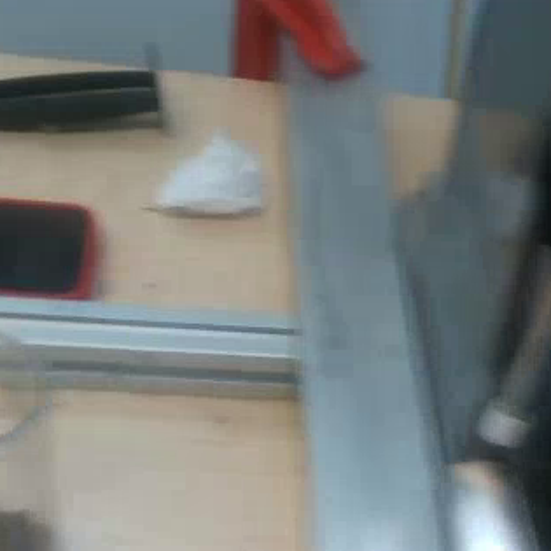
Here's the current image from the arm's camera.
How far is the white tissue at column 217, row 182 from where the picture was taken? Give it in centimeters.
56.2 centimetres
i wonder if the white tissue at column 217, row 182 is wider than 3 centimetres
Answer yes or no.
Yes
